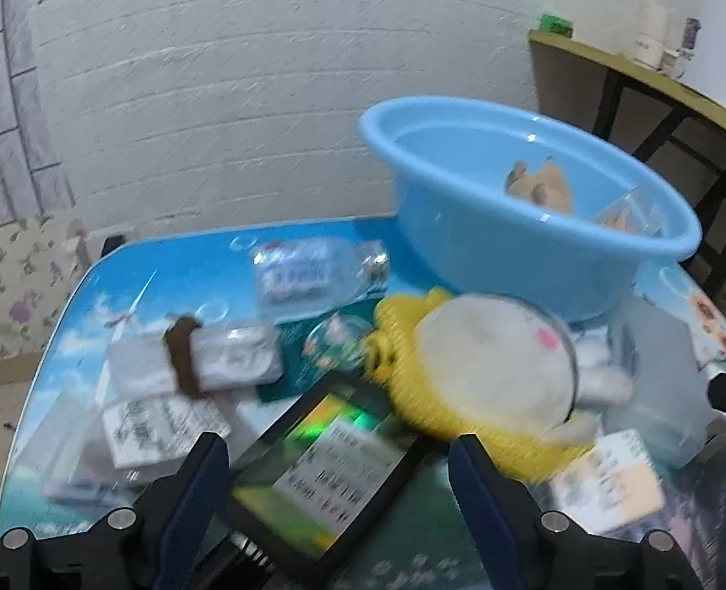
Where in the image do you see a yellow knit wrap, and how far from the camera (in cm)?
[408, 369], 14.6 cm

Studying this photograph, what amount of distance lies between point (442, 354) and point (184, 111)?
0.617 metres

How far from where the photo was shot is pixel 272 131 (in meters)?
0.638

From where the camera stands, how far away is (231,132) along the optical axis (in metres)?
0.614

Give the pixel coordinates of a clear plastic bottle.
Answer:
(316,279)

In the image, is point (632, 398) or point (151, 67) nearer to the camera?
point (632, 398)

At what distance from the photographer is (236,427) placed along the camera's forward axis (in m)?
0.146

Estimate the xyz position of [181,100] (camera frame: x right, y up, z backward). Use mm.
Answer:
(-287, 327, -546)

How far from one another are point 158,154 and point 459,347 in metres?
0.645

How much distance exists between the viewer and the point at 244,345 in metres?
0.165

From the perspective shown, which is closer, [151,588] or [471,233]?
[151,588]

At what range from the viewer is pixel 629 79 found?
584mm

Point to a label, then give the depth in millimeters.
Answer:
(329, 473), 139 millimeters

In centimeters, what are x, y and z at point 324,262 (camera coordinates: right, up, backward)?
(-2.2, 1.9, -22.9)

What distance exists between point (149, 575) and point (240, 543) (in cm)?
6.9

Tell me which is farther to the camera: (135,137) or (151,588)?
(135,137)

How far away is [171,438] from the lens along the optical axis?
137 mm

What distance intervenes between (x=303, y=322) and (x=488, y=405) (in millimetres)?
119

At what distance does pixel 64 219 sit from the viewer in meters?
0.588

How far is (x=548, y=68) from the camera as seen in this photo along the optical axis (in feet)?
2.223
